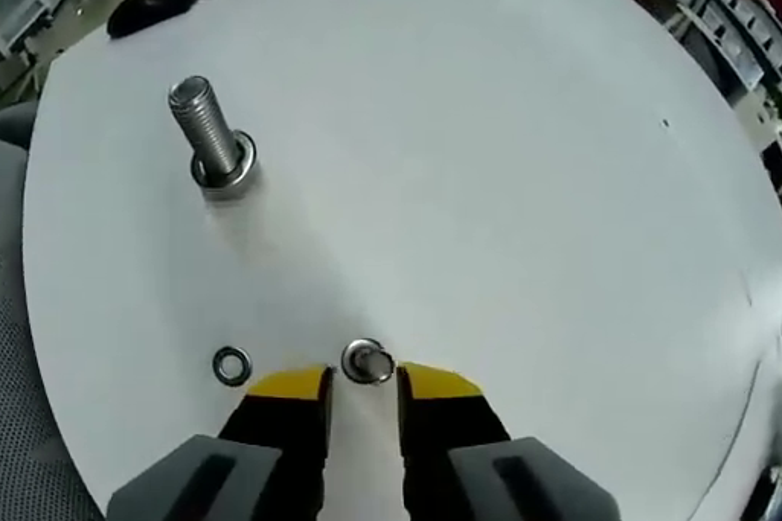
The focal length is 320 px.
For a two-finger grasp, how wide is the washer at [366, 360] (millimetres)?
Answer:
That'd be about 23 millimetres.
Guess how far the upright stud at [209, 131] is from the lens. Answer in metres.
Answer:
Around 0.125 metres.
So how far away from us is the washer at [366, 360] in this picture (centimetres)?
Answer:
Somewhere near 13.2 centimetres.
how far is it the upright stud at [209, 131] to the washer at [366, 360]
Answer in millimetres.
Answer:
About 120 millimetres.
